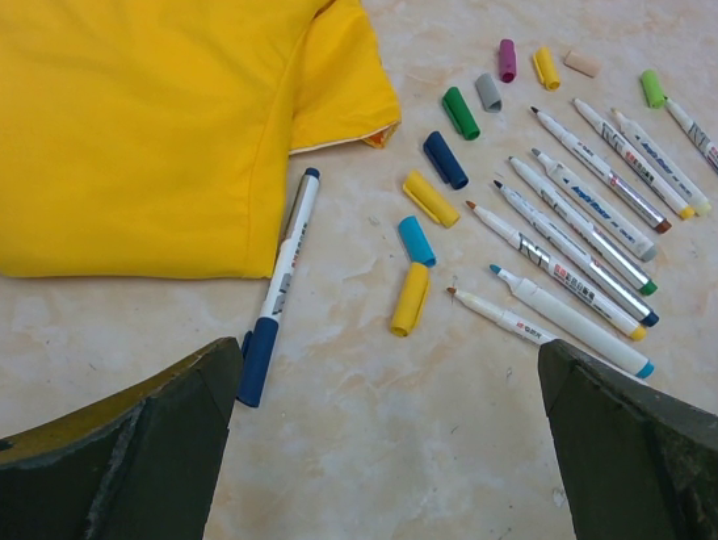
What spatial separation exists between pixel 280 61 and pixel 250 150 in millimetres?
68

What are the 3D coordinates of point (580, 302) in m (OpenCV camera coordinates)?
(0.137, 0.020, 0.308)

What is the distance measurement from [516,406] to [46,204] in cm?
23.9

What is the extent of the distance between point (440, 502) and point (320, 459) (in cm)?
5.9

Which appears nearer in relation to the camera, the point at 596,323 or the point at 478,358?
the point at 478,358

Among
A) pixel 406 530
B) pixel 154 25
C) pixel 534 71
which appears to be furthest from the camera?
pixel 534 71

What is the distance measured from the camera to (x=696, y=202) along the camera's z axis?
37.7 cm

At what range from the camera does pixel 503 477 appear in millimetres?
242

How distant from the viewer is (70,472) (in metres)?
0.073

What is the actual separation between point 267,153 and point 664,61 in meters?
0.436

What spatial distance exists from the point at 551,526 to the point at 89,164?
0.880 ft

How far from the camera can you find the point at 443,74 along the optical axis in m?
0.390

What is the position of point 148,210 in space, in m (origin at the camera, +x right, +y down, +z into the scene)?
(-0.095, -0.027, 0.239)

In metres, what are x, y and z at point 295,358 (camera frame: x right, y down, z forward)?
(-0.030, 0.043, 0.249)

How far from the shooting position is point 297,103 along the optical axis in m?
0.316

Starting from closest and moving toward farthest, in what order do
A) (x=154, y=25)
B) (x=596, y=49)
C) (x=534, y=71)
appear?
1. (x=154, y=25)
2. (x=534, y=71)
3. (x=596, y=49)

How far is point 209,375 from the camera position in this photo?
0.419ft

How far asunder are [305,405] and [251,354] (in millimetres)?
34

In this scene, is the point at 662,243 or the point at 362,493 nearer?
the point at 362,493

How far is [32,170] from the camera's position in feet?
0.719

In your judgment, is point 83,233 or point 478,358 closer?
point 83,233

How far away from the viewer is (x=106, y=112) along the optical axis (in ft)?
0.785

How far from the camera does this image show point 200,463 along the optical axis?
0.120m
